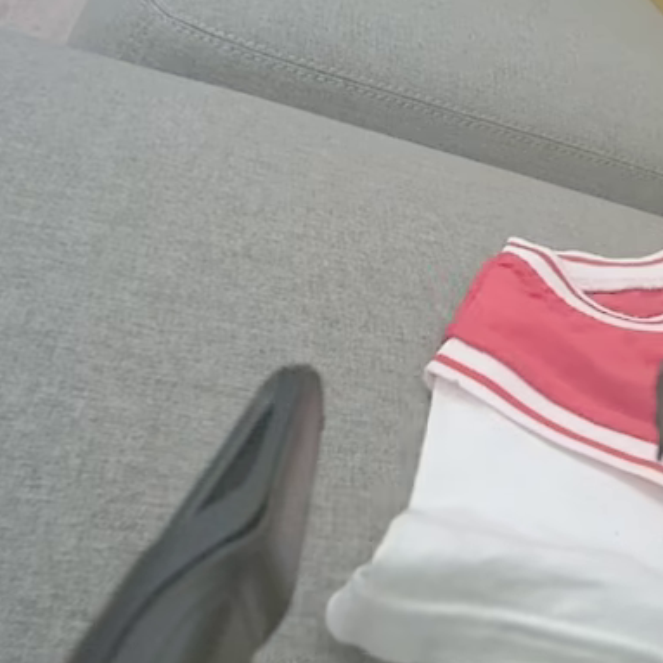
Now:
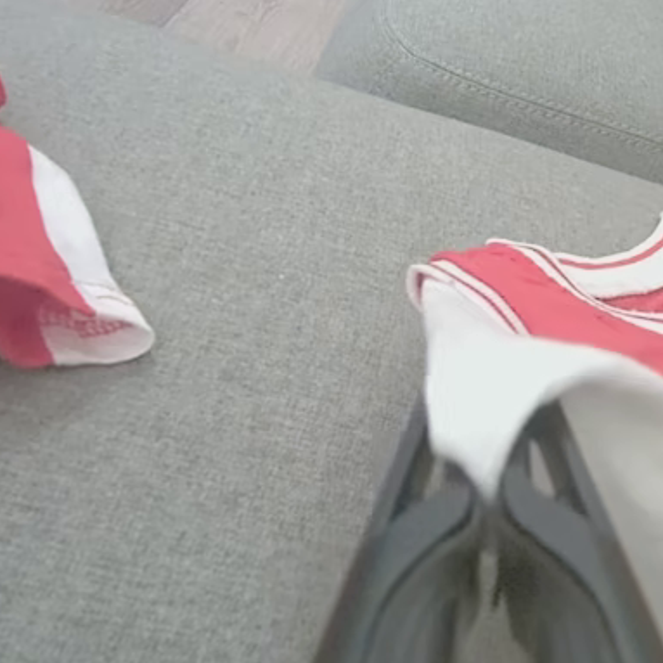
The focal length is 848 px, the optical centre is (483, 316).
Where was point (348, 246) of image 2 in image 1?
[35, 218]
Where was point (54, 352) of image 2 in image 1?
out of view
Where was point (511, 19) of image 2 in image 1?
out of view
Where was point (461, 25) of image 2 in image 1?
out of view
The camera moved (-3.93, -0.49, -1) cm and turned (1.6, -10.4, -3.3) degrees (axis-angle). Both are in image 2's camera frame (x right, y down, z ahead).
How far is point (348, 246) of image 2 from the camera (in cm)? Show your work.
In image 1: (35, 218)
Lens distortion: small
Without the rotation = (35, 218) rotated by (-1.6, 10.4, 3.3) degrees = (222, 229)
Disparity in x = 222 − 348 = -126 px
Pixels from centre = 222 − 483 = -261 px
Depth = (focal length × move right − pixels from centre × move ahead) / disparity = (848 × (-3.93) − (-261) × (-1)) / (-126) = (-3332.64 − 261) / (-126) = -3593.64 / (-126) = 28.5 cm
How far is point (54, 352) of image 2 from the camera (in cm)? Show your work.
In image 1: out of view, so can't triangulate
Estimated depth ≈ 20.0 cm
